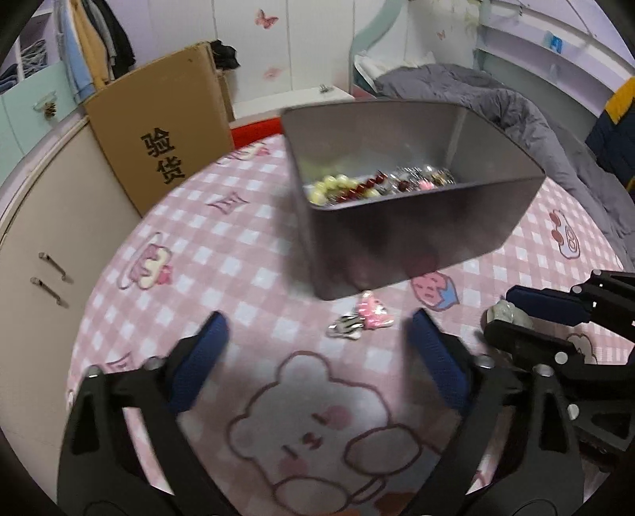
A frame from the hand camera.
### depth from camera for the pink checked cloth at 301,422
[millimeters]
91 mm

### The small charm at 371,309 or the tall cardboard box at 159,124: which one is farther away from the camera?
the tall cardboard box

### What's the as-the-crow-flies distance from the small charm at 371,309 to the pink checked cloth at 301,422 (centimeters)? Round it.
7 cm

